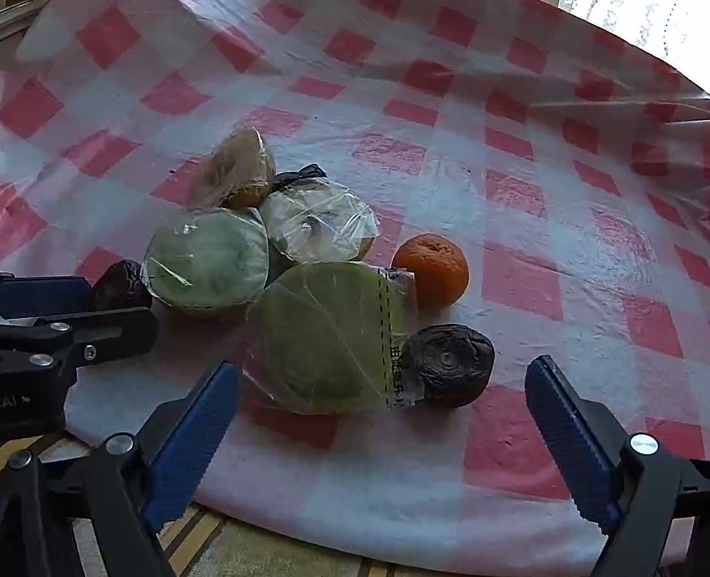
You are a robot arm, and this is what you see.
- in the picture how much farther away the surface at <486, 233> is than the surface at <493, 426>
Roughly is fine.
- 96 mm.
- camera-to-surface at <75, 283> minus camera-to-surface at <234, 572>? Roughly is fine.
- 50 mm.
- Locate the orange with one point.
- <432, 270>
